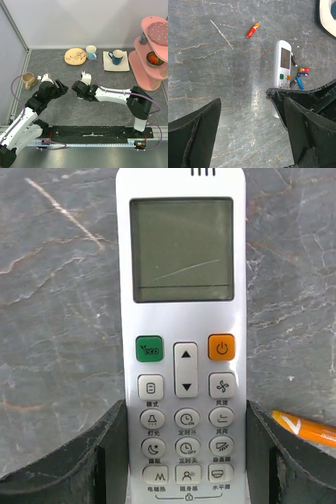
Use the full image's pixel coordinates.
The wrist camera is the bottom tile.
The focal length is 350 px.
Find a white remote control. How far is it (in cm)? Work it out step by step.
Pixel: (182, 332)
Endpoints: (123, 346), (245, 345)
Apparent size = √((245 − 123)² + (346 − 345)²) = 122 px
Physical size ≈ 4.5 cm
Distance = focal length × physical size ÷ apparent size = 350 × 4.5 ÷ 122 = 12.9 cm
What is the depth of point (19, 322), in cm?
23.7
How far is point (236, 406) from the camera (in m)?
0.131
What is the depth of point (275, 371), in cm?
20.2
